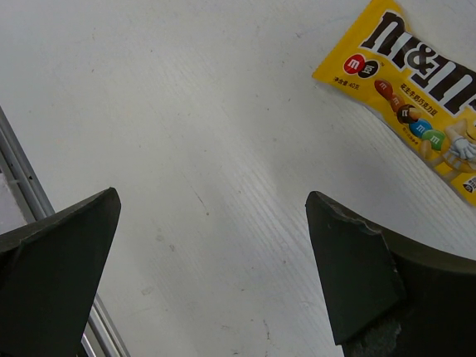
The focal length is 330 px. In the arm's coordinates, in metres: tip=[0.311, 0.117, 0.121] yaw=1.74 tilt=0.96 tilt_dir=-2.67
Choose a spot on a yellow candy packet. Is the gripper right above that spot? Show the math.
Yellow candy packet: pixel (430, 99)
Going straight down, the gripper lands at: (272, 186)
Gap right in the image ≈ 0.101 m
Gap up in the image ≈ 0.055 m
Image right, in the arm's axes = (cos(yaw), sin(yaw)) = (cos(1.74), sin(1.74)) = (-0.168, 0.986)
Image up, in the arm's axes = (-sin(yaw), cos(yaw)) = (-0.986, -0.168)
Move = gap right × image right + gap up × image up = 0.101 × (-0.168, 0.986) + 0.055 × (-0.986, -0.168) = (-0.071, 0.090) m
Target = tip + move = (0.311, 0.117) + (-0.071, 0.090) = (0.240, 0.207) m
Distance to move = √((-0.071)² + 0.090²) = 0.115 m
Lined up (within 0.02 m)? 0.115 ≥ 0.02, so no
